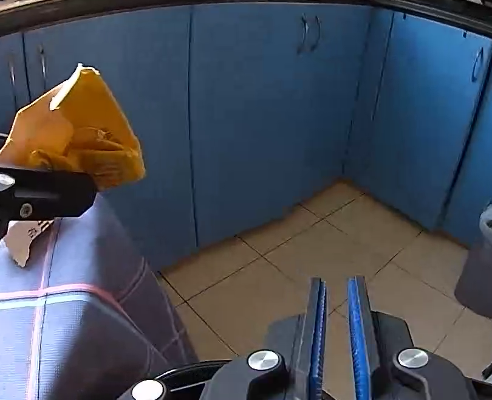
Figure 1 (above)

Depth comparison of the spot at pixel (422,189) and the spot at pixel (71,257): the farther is the spot at pixel (422,189).
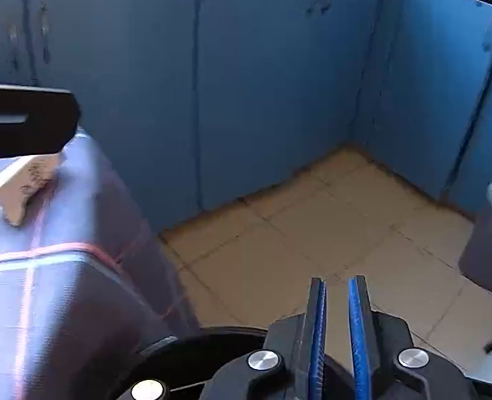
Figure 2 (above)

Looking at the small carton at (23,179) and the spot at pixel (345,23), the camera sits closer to the small carton at (23,179).
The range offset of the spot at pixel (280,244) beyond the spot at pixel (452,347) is 0.285 m.
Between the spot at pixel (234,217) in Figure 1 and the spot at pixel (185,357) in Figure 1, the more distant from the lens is the spot at pixel (234,217) in Figure 1.
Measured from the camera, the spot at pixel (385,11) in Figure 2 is 1.098 m away.
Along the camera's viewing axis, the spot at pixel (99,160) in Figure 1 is 0.144 m out.
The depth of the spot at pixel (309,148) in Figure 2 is 1.302 m.
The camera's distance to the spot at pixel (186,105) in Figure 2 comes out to 0.879 m.
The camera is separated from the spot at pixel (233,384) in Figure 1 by 0.071 m.
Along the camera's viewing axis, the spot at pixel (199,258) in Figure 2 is 1.044 m out.
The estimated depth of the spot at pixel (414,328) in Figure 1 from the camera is 0.930 m.
